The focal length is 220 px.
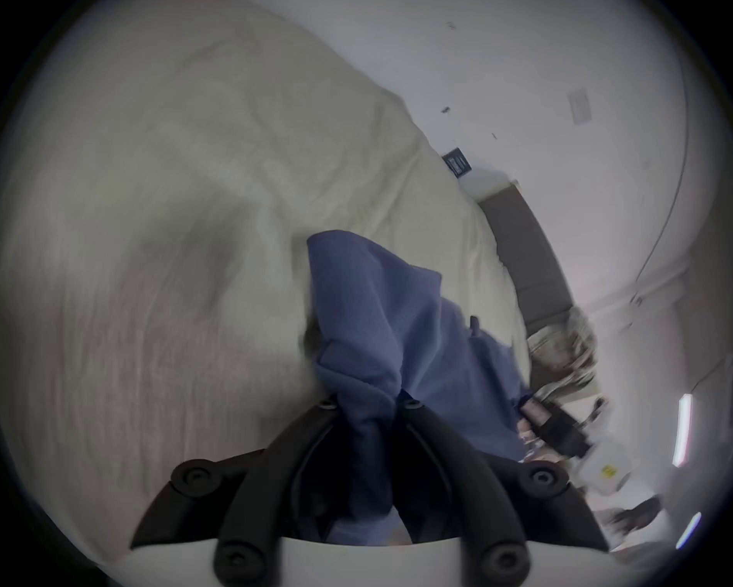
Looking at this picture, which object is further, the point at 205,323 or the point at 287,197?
the point at 287,197

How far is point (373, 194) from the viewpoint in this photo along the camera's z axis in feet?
0.633

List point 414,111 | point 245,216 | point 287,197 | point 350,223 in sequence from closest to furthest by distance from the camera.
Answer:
point 245,216 < point 287,197 < point 350,223 < point 414,111

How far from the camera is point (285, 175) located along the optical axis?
118 mm

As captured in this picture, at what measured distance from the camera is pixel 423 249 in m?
0.249

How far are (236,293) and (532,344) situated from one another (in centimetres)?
96.4

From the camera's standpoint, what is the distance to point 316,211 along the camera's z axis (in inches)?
5.09

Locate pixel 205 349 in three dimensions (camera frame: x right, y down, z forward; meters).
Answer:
(-0.059, 0.021, 0.065)

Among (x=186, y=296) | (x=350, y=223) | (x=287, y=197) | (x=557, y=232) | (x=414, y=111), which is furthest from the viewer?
(x=557, y=232)

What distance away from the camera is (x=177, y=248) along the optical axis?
6.4 centimetres

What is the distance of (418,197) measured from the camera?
0.301 metres

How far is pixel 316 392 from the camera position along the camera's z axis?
3.76 inches

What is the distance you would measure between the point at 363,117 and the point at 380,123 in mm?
77

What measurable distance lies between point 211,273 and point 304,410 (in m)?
0.071

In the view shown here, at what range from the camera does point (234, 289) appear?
0.260 ft

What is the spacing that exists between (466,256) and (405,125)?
0.425m

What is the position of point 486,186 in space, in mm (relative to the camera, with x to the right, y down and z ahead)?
(749, -667, 1138)

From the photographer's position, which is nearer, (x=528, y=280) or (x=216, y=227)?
(x=216, y=227)

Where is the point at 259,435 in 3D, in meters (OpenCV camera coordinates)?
(-0.043, 0.056, 0.069)

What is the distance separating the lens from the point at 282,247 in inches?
4.08

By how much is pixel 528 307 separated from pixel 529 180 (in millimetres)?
891

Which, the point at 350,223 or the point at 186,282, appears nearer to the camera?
the point at 186,282

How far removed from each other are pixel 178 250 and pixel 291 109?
0.164 meters
